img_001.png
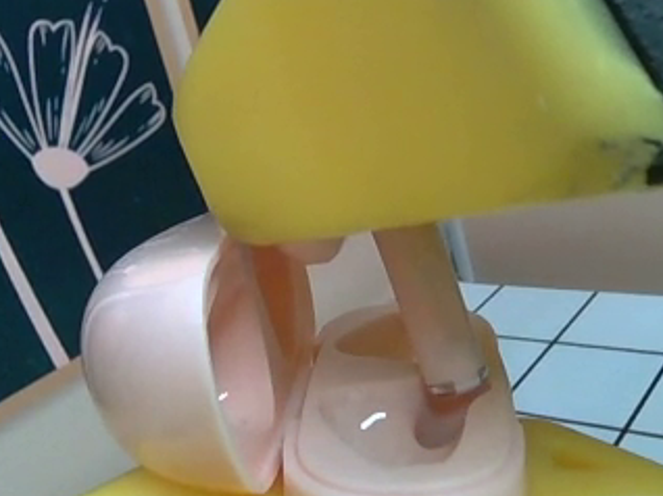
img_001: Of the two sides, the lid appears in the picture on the left.
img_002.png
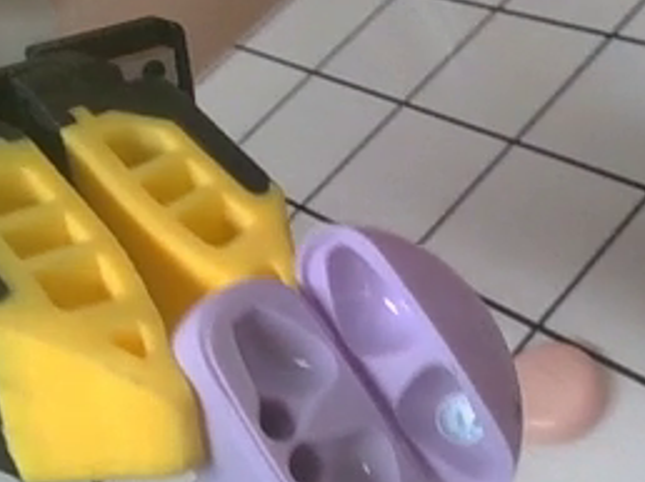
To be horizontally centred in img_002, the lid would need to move left.
